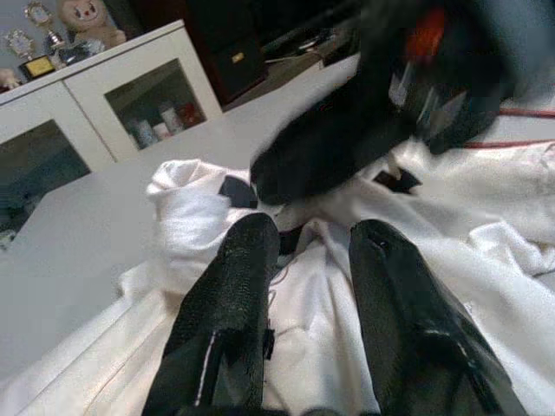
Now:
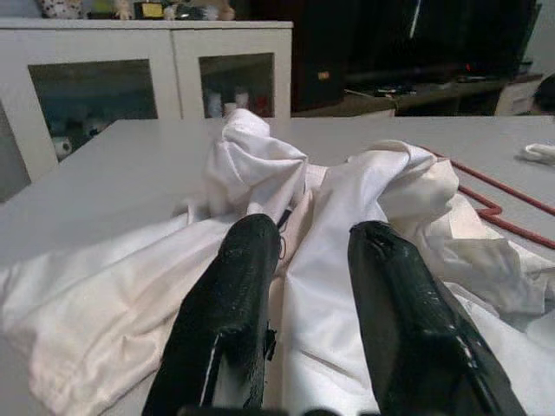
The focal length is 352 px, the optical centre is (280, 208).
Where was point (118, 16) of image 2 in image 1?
[7, 87]
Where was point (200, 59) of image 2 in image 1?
[107, 96]
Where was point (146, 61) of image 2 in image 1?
[52, 121]
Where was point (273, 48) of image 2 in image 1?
[175, 53]
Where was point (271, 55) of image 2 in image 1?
[176, 60]
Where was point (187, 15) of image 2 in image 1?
[73, 57]
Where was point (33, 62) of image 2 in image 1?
out of view
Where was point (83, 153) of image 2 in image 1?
[17, 247]
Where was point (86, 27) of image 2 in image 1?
out of view
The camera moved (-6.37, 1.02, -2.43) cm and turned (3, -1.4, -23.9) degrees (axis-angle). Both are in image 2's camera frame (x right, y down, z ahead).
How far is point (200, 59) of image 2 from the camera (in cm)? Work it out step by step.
Match in image 1: (107, 96)
Lens distortion: small
With the camera's turn undone = (107, 96) rotated by (-3, 1.4, 23.9) degrees = (175, 60)
Shift in x = 175 - 200 = -25 px
Pixels from centre = 175 - 280 = -105 px
Depth = (focal length * move right - pixels from centre * move ahead) / shift = (352 * (-6.37) - (-105) * (-2.43)) / (-25) = (-2242.24 - 255.15) / (-25) = -2497.39 / (-25) = 99.9 cm
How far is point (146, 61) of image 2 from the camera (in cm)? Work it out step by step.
Match in image 1: (52, 121)
Lens distortion: small
With the camera's turn undone = (52, 121) rotated by (-3, 1.4, 23.9) degrees = (117, 61)
Shift in x = 117 - 146 = -29 px
Pixels from centre = 117 - 280 = -163 px
Depth = (focal length * move right - pixels from centre * move ahead) / shift = (352 * (-6.37) - (-163) * (-2.43)) / (-29) = (-2242.24 - 396.09) / (-29) = -2638.33 / (-29) = 91.0 cm
